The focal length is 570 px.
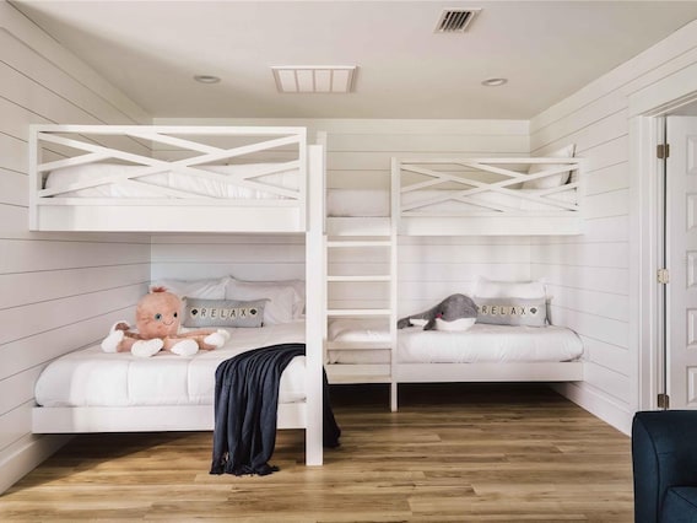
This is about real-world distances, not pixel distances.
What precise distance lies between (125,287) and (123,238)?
1.25ft

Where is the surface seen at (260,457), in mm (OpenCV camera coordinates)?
(-447, 996, 2882)

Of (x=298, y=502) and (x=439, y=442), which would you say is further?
(x=439, y=442)

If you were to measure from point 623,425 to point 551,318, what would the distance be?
49.5 inches

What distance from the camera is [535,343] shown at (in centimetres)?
409

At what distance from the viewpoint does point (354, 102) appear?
4.42 m

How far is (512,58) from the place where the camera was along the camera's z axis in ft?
11.4

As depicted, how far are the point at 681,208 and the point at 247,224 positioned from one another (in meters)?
2.50

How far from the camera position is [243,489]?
2.67 metres

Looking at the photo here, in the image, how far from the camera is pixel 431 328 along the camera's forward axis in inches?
169

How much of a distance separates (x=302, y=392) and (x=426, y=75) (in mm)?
2201

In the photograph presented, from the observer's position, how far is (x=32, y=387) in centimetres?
289

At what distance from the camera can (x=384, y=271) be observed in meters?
5.09

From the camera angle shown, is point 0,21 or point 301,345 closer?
point 0,21

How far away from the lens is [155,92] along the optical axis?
4.13 m

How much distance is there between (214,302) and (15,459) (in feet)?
6.48

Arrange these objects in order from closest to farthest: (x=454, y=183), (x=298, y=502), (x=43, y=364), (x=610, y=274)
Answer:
(x=298, y=502) < (x=43, y=364) < (x=610, y=274) < (x=454, y=183)

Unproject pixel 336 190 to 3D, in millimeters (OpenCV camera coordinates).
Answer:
(-83, -496, 3991)

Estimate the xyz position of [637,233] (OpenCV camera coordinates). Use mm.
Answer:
(1714, -164, 3419)

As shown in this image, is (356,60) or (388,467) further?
(356,60)

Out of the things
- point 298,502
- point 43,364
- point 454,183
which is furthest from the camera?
point 454,183

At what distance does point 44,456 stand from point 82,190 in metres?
1.45

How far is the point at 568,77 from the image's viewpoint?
3.87 metres
